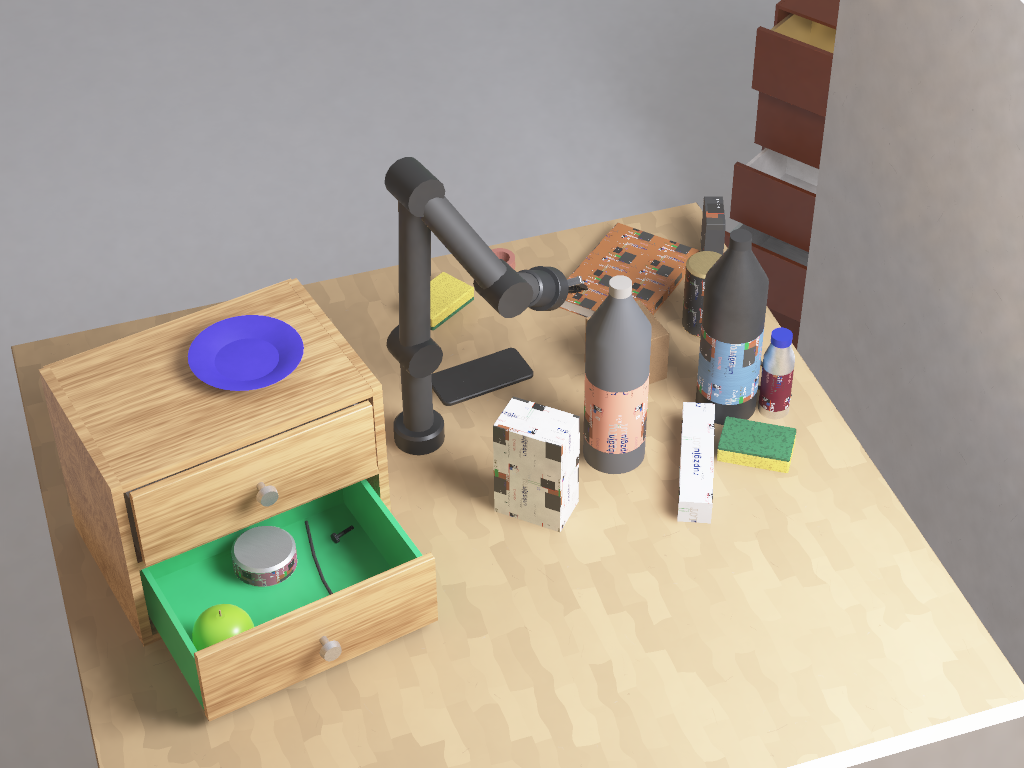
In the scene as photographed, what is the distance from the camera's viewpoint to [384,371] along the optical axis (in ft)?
9.302

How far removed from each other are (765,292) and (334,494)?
0.652 m

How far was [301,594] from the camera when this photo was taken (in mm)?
2484

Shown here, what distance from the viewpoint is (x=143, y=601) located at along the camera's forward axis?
7.847 ft

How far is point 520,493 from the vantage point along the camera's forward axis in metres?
2.570

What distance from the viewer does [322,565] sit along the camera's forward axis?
2.522 metres

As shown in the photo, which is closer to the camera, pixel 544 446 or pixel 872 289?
pixel 544 446

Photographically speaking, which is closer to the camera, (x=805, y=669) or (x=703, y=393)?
(x=805, y=669)

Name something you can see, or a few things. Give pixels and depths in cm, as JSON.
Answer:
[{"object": "bottle", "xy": [777, 375], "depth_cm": 269.4}, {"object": "book", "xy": [633, 260], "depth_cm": 299.8}]

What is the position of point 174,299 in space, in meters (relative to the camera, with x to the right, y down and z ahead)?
(-0.786, -0.197, 4.417)

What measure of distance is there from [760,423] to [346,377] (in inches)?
25.38

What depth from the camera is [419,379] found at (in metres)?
2.620

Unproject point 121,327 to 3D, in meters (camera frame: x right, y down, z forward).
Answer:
(-0.600, -0.087, 2.916)

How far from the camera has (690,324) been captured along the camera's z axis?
2.876 metres

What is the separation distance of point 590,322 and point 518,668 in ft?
1.550

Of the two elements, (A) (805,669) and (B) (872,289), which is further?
(B) (872,289)

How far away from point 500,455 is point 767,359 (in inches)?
16.84

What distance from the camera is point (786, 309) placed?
409.1cm
